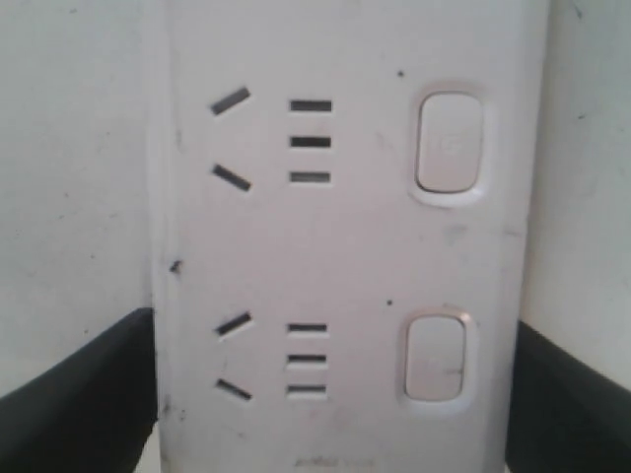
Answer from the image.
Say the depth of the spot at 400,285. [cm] Approximately 8.7cm.
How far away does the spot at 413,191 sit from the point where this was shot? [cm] 8.5cm from the camera.
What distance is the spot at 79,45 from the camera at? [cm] Maybe 10.5cm.
